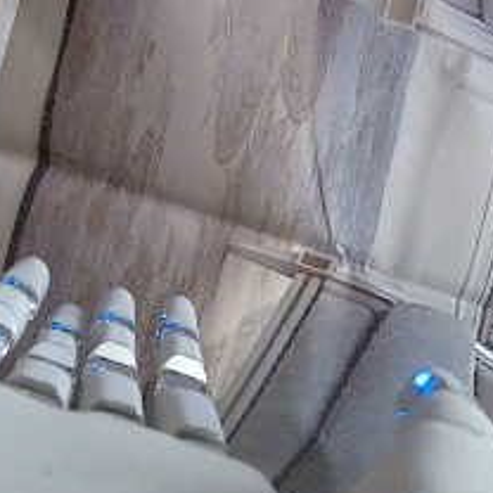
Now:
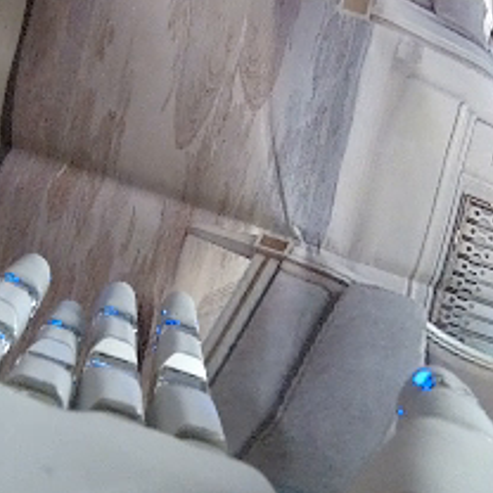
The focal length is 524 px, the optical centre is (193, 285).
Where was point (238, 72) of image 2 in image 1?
[279, 86]
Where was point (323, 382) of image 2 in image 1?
[367, 405]
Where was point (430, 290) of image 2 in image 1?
[479, 309]
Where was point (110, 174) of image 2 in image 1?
[149, 191]
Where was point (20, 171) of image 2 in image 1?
[58, 189]
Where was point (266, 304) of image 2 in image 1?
[308, 324]
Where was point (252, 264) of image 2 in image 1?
[294, 283]
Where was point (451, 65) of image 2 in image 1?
out of view
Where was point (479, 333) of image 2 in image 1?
out of view
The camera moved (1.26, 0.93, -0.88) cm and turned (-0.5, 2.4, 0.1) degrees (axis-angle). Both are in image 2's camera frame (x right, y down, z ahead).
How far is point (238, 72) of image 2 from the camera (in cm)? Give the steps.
In image 1: (279, 86)
Lens distortion: small, but non-square pixels can throw off triangulation
Depth by eye ≈ 37.4 cm
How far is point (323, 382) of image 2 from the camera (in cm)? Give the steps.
In image 1: (367, 405)
Lens distortion: small, but non-square pixels can throw off triangulation
Depth by eye ≈ 39.6 cm
